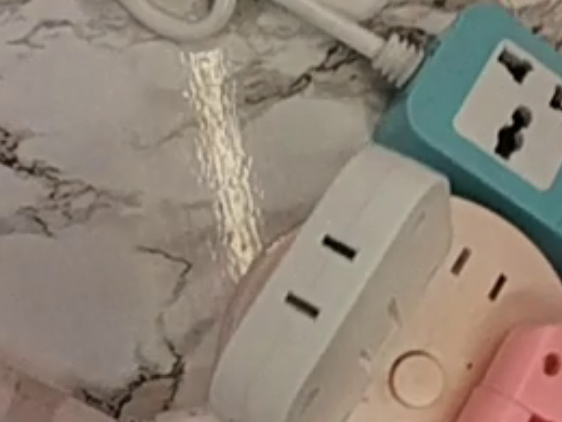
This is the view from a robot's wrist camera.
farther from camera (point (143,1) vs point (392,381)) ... Point (143,1)
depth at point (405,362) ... 18.2 centimeters
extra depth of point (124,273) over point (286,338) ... 7.7 centimeters
